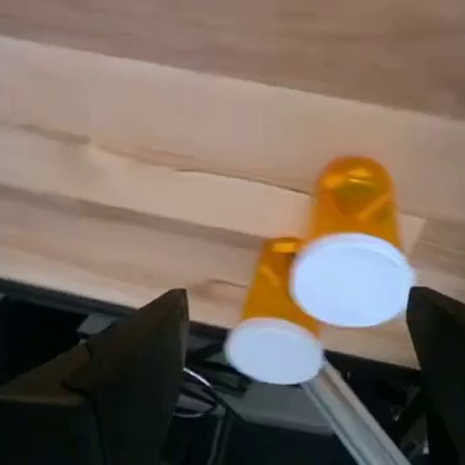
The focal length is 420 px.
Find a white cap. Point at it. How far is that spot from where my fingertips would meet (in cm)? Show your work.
Where the fingertips would meet: pixel (304, 303), depth ~ 10.9 cm
White cap: pixel (351, 273), depth ~ 15.4 cm
Forward = object depth - fingertip depth = 15.4 - 10.9 = 4.5 cm
Right of the fingertips ~ 2.2 cm
Down from the fingertips ~ -0.4 cm
Distance = sqrt(forward**2 + right**2 + down**2) = sqrt(4.5**2 + 2.2**2 + (-0.4)**2) = 5.0 cm
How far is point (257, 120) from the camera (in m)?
0.19
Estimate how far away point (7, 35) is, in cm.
18.5
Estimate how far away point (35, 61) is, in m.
0.19
